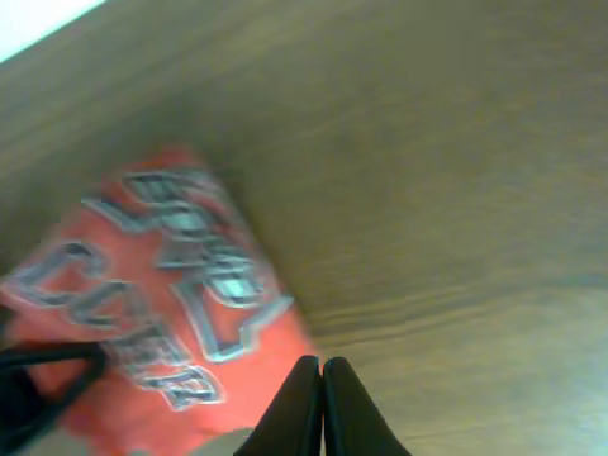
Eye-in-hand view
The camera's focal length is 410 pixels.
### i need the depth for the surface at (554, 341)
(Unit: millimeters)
265 mm

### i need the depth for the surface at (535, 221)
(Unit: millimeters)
279 mm

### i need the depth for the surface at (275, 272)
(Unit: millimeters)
345 mm

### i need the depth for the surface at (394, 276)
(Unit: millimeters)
309 mm

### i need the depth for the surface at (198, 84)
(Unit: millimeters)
401 mm

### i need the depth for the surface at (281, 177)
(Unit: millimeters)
354 mm

